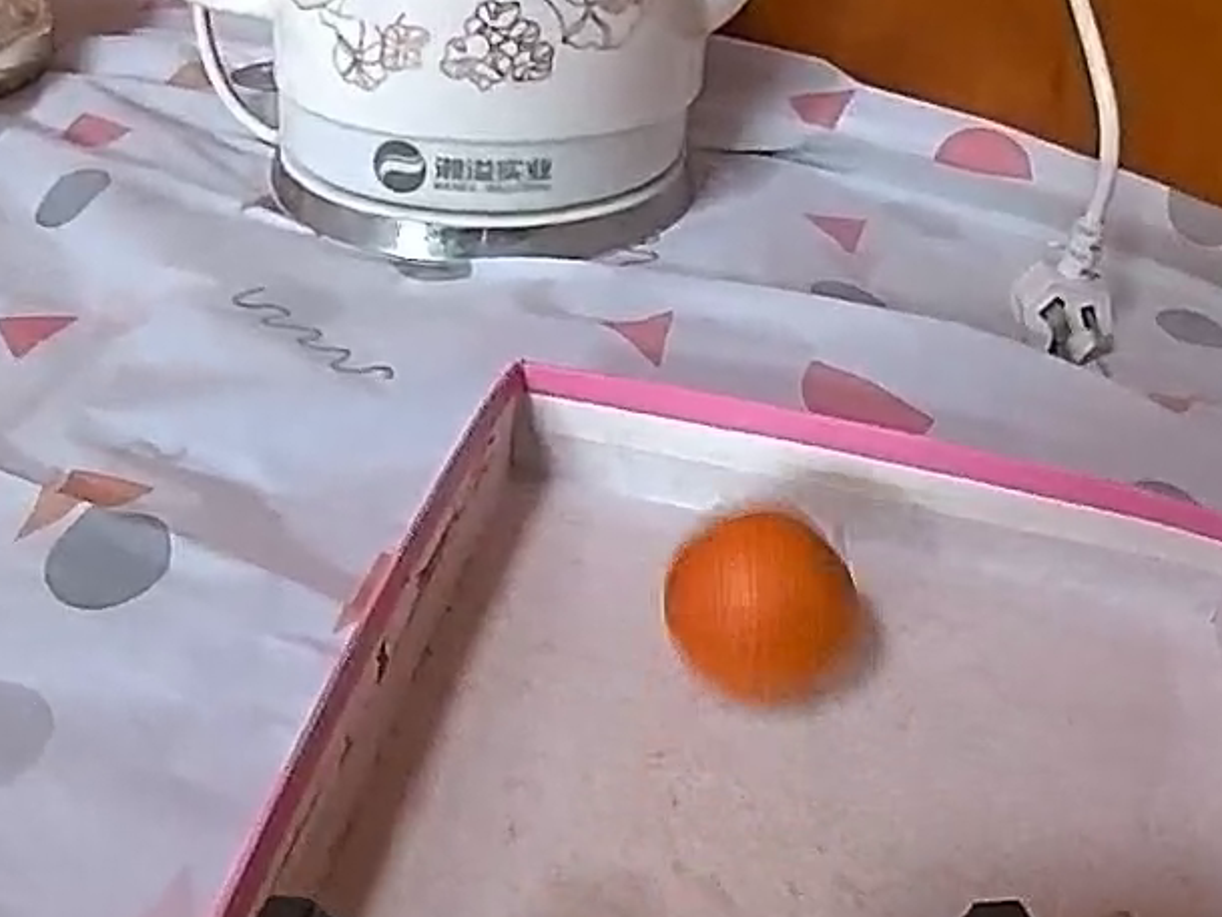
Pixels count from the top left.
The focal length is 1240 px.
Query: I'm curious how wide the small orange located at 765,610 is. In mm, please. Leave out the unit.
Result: 35
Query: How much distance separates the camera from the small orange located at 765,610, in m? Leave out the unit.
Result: 0.227
